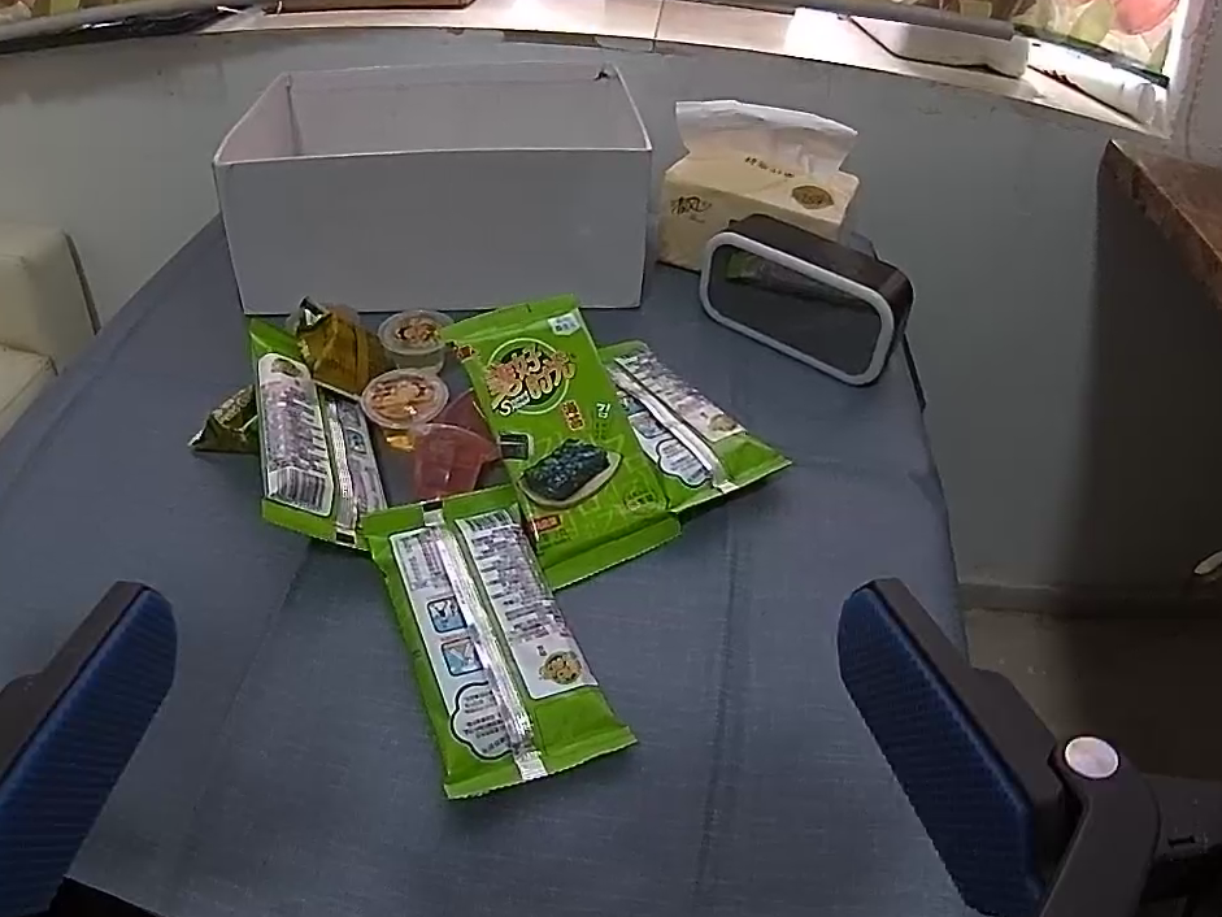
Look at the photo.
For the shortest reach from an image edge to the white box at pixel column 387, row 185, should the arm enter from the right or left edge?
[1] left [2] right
[1] left
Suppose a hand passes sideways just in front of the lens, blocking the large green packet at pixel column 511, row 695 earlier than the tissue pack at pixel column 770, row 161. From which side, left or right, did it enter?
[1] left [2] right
[1] left
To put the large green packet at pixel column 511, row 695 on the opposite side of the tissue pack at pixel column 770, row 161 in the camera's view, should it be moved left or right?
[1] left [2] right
[2] right
